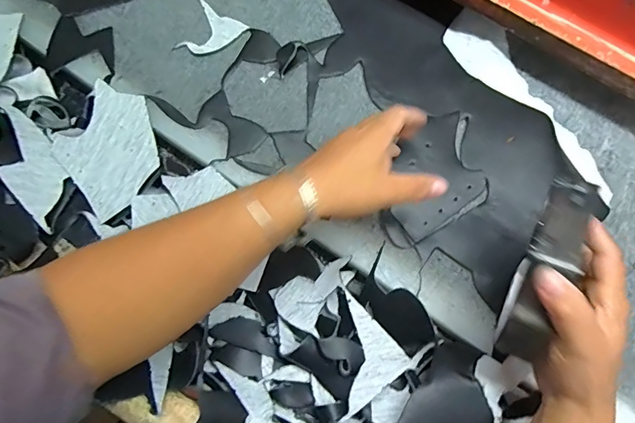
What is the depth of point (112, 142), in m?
0.445
